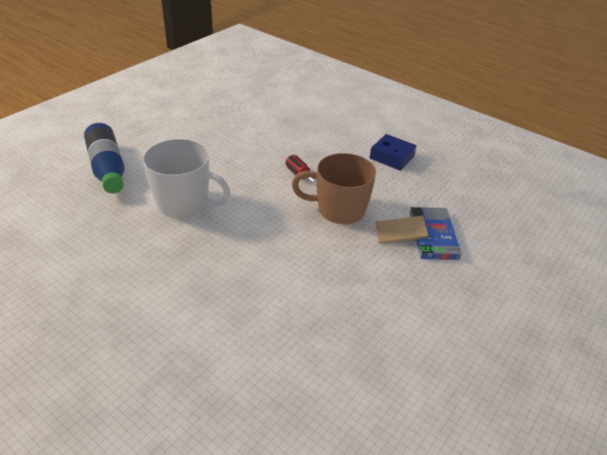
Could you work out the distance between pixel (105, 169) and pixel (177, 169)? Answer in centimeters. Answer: 11 cm
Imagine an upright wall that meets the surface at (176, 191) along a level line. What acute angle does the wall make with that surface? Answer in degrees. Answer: 4 deg
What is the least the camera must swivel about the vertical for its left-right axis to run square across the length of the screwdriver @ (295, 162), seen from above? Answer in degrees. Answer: 37 deg
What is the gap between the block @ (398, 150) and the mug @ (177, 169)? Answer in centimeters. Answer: 28 cm
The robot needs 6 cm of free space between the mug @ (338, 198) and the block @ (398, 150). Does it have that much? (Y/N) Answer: Y
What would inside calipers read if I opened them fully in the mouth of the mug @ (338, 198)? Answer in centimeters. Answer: 8 cm
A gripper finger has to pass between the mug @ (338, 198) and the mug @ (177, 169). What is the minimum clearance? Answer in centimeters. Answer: 9 cm
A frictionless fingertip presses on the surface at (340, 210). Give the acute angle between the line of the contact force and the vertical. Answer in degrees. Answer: 83 deg
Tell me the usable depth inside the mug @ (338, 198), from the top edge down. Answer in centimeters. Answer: 7 cm
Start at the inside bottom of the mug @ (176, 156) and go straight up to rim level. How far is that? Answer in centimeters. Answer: 8 cm
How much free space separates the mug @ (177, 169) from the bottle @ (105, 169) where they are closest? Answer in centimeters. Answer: 5 cm
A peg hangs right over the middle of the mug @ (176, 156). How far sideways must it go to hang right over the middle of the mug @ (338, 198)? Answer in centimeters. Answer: 25 cm
